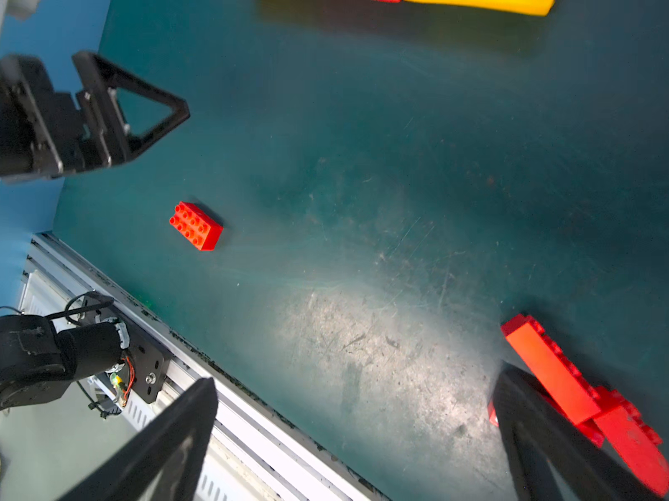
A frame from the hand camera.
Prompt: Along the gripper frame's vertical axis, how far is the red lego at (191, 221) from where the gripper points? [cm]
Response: 5.3 cm down

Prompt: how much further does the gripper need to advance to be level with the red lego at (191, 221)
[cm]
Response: Approximately 24.9 cm

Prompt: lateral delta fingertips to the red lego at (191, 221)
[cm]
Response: 17.9 cm left

